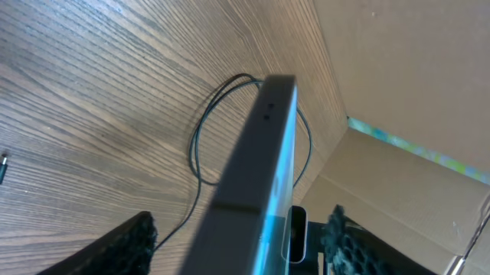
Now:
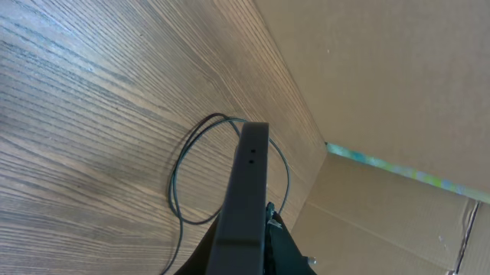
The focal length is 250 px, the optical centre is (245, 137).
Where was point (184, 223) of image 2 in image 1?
[202, 183]
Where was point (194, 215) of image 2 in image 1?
[212, 176]
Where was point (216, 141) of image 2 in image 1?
[240, 103]
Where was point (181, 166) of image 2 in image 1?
[204, 126]
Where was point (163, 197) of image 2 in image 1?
[183, 155]
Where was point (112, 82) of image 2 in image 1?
[140, 26]
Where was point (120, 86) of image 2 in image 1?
[148, 33]
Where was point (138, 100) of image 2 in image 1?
[166, 50]
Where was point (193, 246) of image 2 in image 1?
[207, 205]
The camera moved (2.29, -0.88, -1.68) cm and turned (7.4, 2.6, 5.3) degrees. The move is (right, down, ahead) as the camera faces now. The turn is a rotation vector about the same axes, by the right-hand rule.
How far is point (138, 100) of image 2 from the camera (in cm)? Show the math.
Match in image 1: (166, 50)
Lens distortion: small
With the camera's turn undone = (166, 50) rotated by (-7.4, -2.6, -5.3) degrees = (150, 92)
Shift in x = 150 - 138 = 12 px
Pixels from centre = 150 - 245 = -95 px
Depth = (focal length * move right - pixels from centre * move ahead) / shift = (250 * 2.29 - (-95) * (-1.68)) / 12 = (572.5 - 159.6) / 12 = 412.9 / 12 = 34.4 cm
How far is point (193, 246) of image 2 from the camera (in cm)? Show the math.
Match in image 1: (207, 205)
Lens distortion: small
With the camera's turn undone = (207, 205) rotated by (-7.4, -2.6, -5.3) degrees = (202, 246)
Shift in x = 202 - 193 = 9 px, too small to triangulate
Depth: about 50.5 cm
